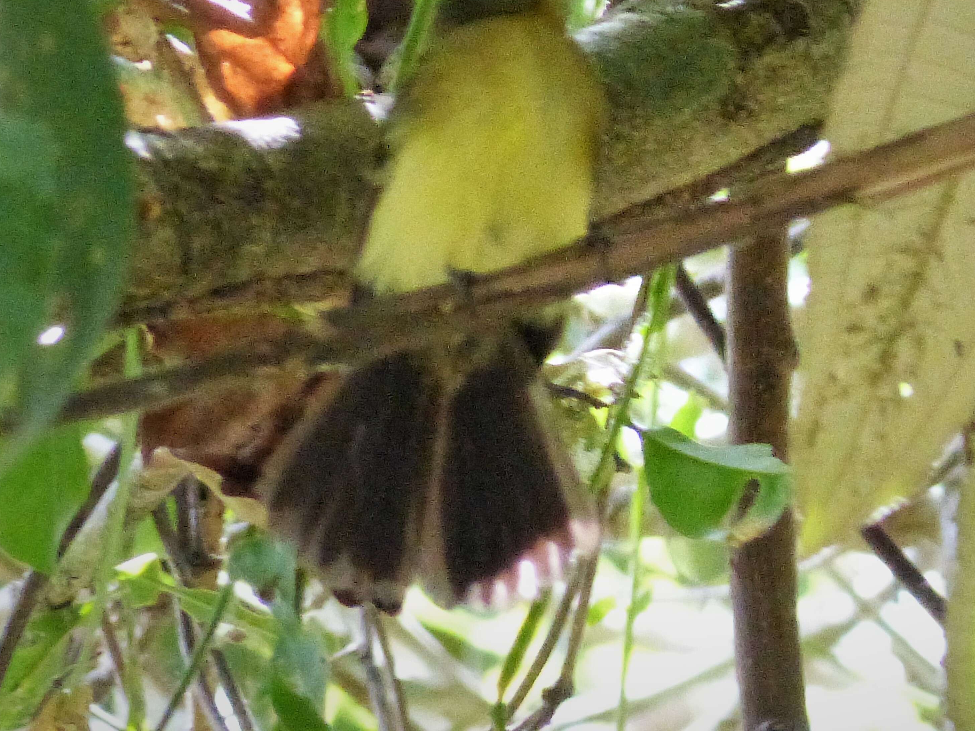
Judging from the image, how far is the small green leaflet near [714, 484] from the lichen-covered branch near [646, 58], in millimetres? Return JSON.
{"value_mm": 102}
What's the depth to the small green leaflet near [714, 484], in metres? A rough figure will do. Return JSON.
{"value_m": 0.40}
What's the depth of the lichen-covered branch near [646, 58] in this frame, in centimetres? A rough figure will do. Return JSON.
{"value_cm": 47}
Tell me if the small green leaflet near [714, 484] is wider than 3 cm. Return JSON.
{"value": false}
